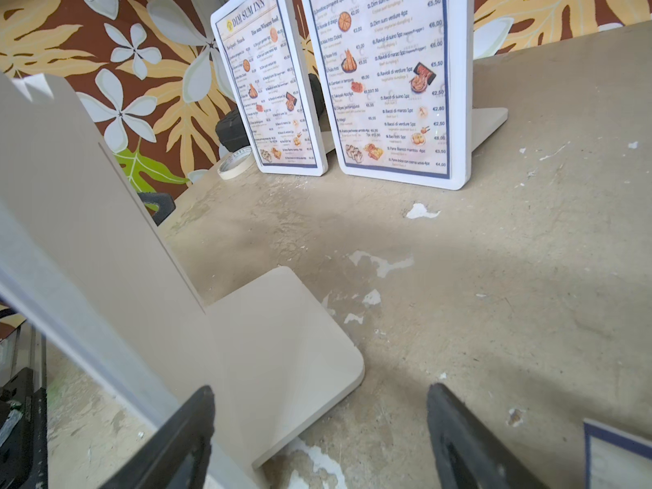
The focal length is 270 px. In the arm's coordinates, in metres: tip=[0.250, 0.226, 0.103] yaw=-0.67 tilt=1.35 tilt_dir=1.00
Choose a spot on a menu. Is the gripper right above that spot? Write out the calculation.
Menu: pixel (379, 38)
Where the gripper would land: (390, 470)
Gap right in the picture ≈ 0.075 m (as if seen from straight overhead; perspective puts the point's pixel left of the landing spot)
Gap up in the picture ≈ 0.257 m
Picture right, in the arm's axes = (cos(yaw), sin(yaw)) = (cos(-0.67), sin(-0.67)) = (0.784, -0.621)
Picture up, in the arm's axes = (-sin(yaw), cos(yaw)) = (0.621, 0.784)
Move = gap right × picture right + gap up × picture up = 0.075 × (0.784, -0.621) + 0.257 × (0.621, 0.784) = (0.218, 0.155) m
Target = tip + move = (0.250, 0.226) + (0.218, 0.155) = (0.468, 0.381) m
Distance to move = √(0.218² + 0.155²) = 0.267 m
Lined up (within 0.02 m)? 0.267 ≥ 0.02, so no
